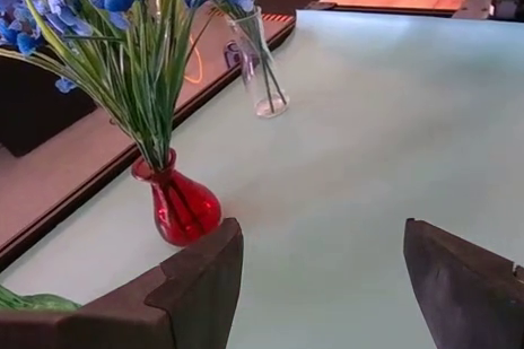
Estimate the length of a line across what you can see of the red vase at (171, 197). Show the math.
Physical size ≈ 5.1 cm
Edge pixels: (153, 206), (201, 184)
Apparent size = √((201 - 153)² + (206 - 184)²) = 53 px
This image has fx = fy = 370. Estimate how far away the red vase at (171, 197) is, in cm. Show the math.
Depth = focal length × physical size / apparent size = 370 × 5.1 / 53 = 35.6 cm
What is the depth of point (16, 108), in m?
2.246
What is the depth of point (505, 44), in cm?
52.4
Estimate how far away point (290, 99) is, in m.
0.544
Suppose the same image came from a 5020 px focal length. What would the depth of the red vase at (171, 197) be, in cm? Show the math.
Depth = focal length × physical size / apparent size = 5020 × 5.1 / 53 = 483.1 cm
